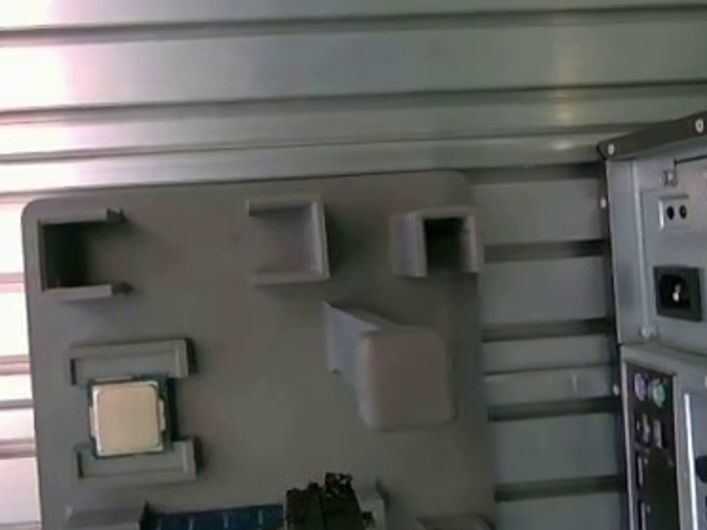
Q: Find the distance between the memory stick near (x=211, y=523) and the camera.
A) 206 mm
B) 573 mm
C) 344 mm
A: C
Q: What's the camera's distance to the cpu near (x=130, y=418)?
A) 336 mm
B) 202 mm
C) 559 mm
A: A
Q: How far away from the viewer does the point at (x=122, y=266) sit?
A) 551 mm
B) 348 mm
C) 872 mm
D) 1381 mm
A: B
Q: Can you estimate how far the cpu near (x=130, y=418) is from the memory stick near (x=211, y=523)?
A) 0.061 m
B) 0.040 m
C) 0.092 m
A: A
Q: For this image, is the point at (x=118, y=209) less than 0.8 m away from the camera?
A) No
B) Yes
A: B
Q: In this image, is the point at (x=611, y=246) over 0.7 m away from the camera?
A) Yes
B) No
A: B
